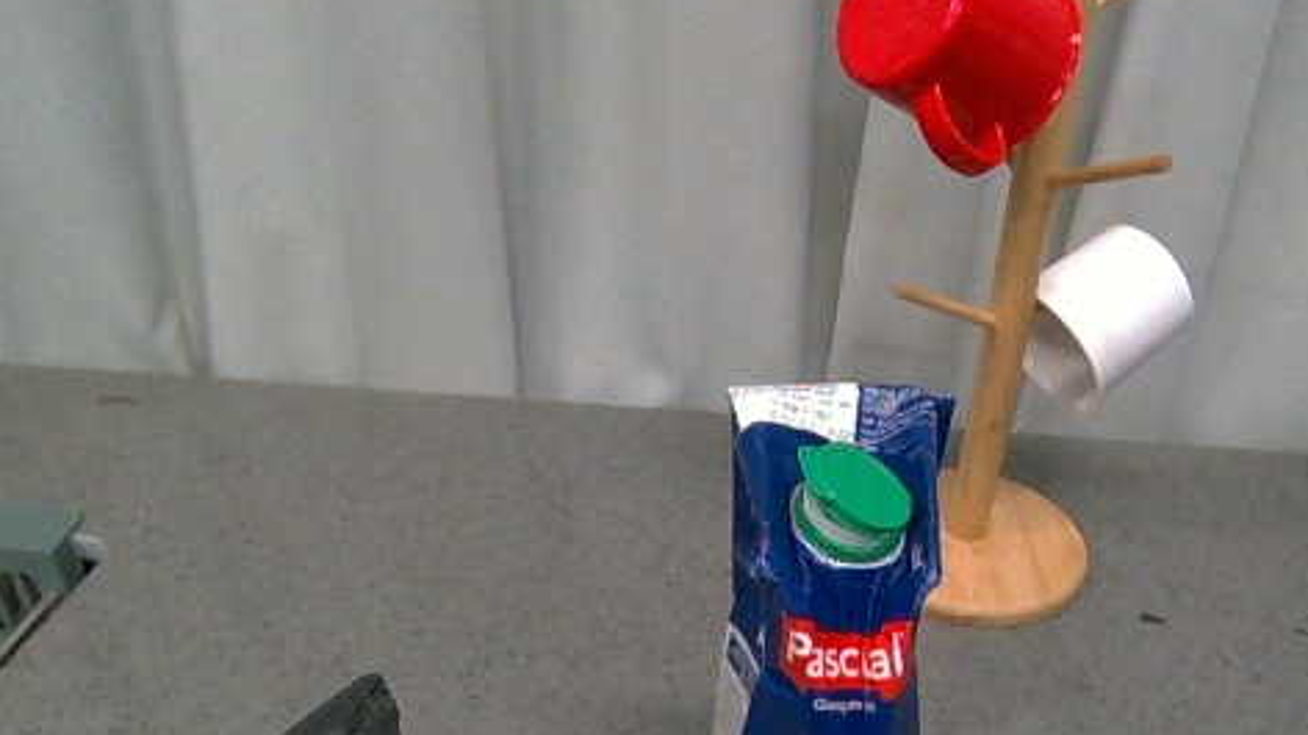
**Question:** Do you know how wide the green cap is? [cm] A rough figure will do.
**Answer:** 3 cm.

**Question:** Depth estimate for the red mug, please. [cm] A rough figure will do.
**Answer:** 39 cm.

